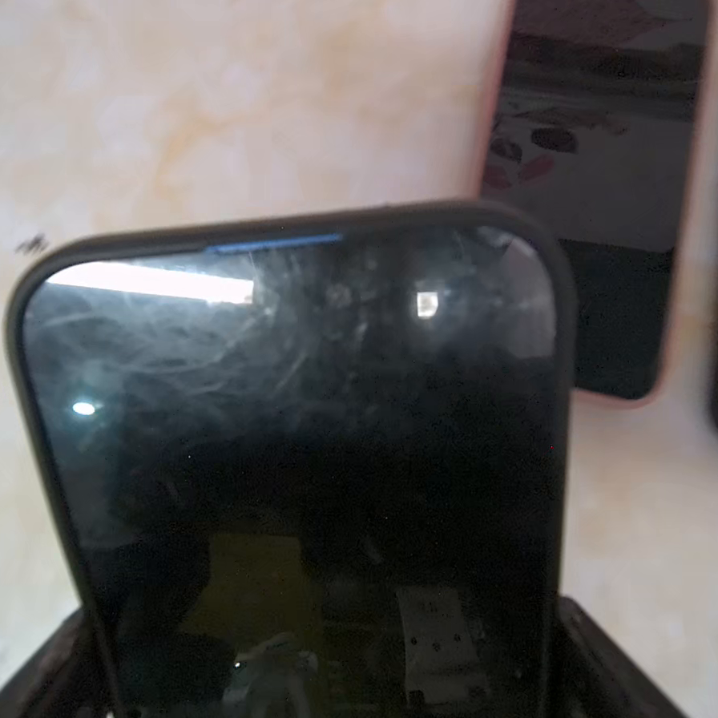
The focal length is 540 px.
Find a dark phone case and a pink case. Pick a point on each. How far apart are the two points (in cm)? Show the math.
Dark phone case: pixel (562, 332), depth ≈ 6.4 cm
Pink case: pixel (595, 174), depth ≈ 18.7 cm
Offset in the image plane ≈ 8.2 cm
Depth offset = 18.7 - 6.4 = 12.3 cm
Straight-line distance = sqrt(offset in the image plane^2 + depth offset^2) = sqrt(8.2^2 + 12.3^2) = 14.8 cm
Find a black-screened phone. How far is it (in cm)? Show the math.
Position in the image: (303, 450)
Edge pixels: (51, 515), (562, 515)
Apparent span = 562 - 51 = 511 px
True span ≈ 6.8 cm
Distance = focal length * true span / apparent span = 540 * 6.8 / 511 = 7.2 cm
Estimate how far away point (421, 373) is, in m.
0.066
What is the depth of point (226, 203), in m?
0.208
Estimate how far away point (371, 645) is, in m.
0.076
